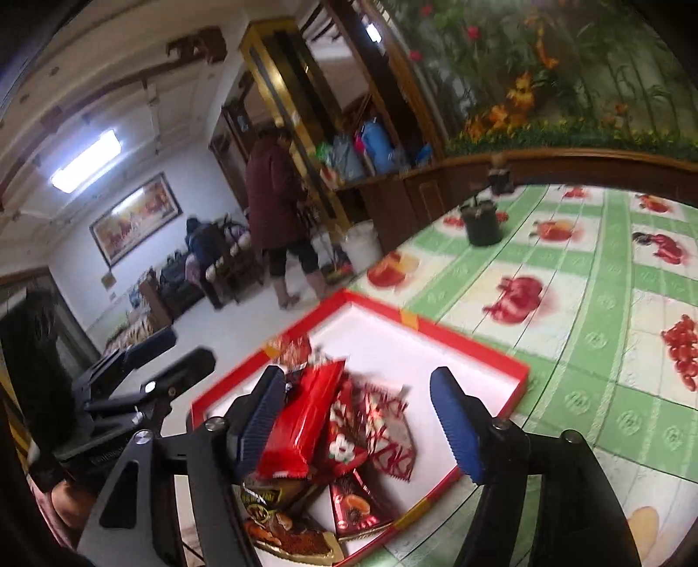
Say which is nearer to the lens: the spot at pixel x=220, y=318 or the spot at pixel x=516, y=347. Answer in JSON. -> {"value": "spot at pixel x=516, y=347"}
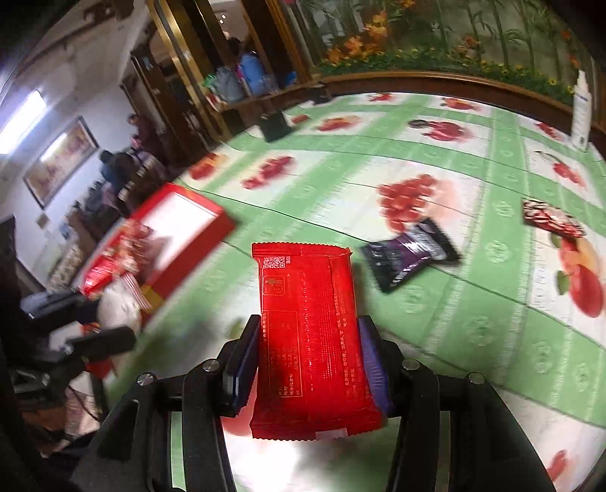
Say which is nearer to the lens: the spot at pixel x=203, y=133 or the spot at pixel x=367, y=363. Answer in JSON. -> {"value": "spot at pixel x=367, y=363"}
